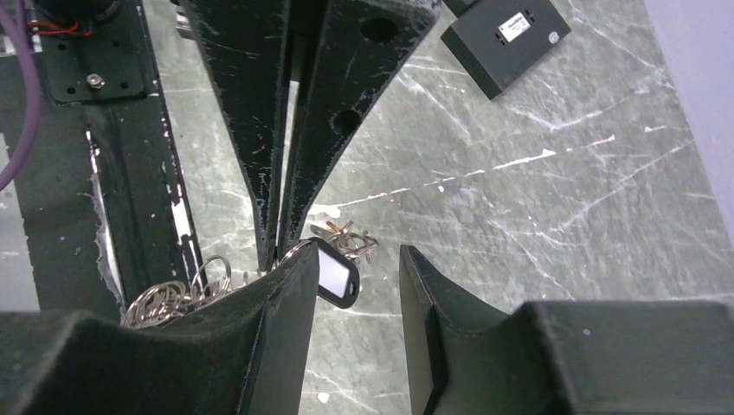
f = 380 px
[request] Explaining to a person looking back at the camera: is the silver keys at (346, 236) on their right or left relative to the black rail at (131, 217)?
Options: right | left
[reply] left
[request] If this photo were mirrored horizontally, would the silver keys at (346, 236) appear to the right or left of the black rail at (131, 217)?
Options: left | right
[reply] left
